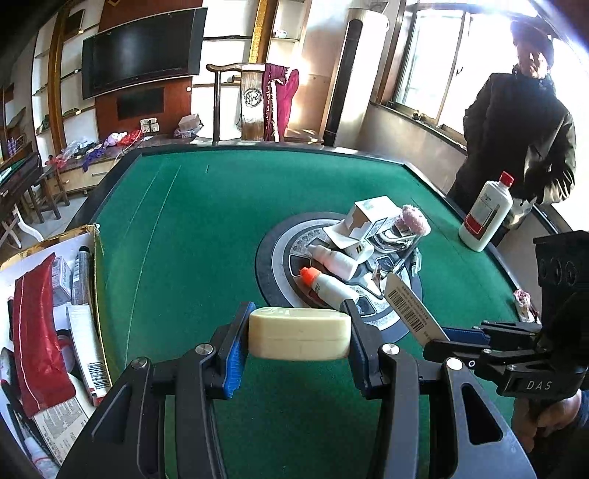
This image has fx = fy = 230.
* **Euclidean the spot at x=109, y=180–the spot at x=476, y=259 (cm):** 80.4
* **the spot at x=203, y=338 camera range (cm):** 19.4
* **the spot at x=438, y=135 vs the spot at x=236, y=305 nearer:** spot at x=236, y=305
* **d(the spot at x=203, y=338, the spot at x=438, y=135) (cm):** 165.2
